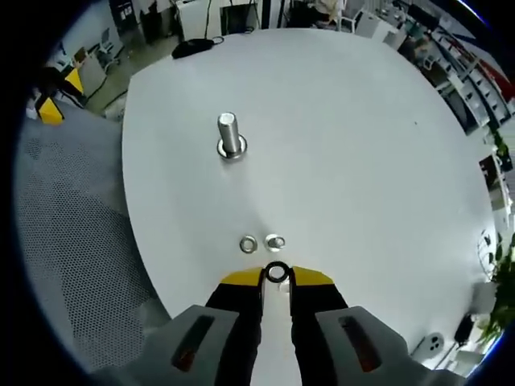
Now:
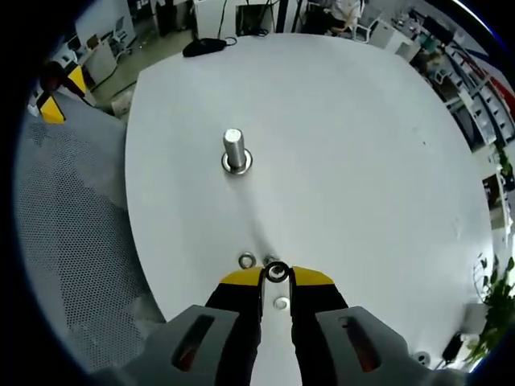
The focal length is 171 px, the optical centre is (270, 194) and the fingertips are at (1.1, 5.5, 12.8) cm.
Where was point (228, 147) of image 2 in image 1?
[223, 131]
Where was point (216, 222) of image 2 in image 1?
[214, 208]
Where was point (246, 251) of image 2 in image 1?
[247, 234]
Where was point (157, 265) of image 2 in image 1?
[158, 261]
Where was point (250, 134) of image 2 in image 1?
[244, 124]
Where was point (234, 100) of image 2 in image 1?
[225, 92]
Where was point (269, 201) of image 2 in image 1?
[266, 183]
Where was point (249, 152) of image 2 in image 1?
[243, 137]
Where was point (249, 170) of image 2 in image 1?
[244, 154]
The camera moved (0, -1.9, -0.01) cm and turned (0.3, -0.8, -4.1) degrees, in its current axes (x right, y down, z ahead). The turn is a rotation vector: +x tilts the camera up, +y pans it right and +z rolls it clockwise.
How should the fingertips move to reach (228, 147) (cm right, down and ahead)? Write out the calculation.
In image 1: (223, 131)
Lens distortion: too large to triangulate
Depth by eye ≈ 15.0 cm
Right of the camera ≈ -3.8 cm
Down from the camera ≈ -4.3 cm
Offset = (right, down, depth) − fingertips = (-3.8, -4.3, 15.0) − (1.1, 5.5, 12.8) = (-4.9, -9.8, 2.2) cm
If I closed now, would that point be between the fingertips? no
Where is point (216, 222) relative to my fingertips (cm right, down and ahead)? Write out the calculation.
In image 1: (214, 208)
Lens distortion: small
Corrected for the turn = (214, 208) rotated by (-0.3, 0.8, 4.1) degrees = (216, 205)
Parallax in y = 205 − 222 = -17 px
Pixels from centre = 205 − 194 = 11 px
Depth = (focal length × move down − pixels from centre × move ahead) ÷ parallax = (171 × (-1.9) − 11 × (-0.01)) ÷ (-17) = (-324.9 − (-0.11)) ÷ (-17) = -324.79 ÷ (-17) = 19.1 cm
Right of the camera ≈ -6.4 cm
Down from the camera ≈ 3.3 cm
Offset = (right, down, depth) − fingertips = (-6.4, 3.3, 19.1) − (1.1, 5.5, 12.8) = (-7.5, -2.2, 6.3) cm
If I closed now, would that point be between the fingertips? no
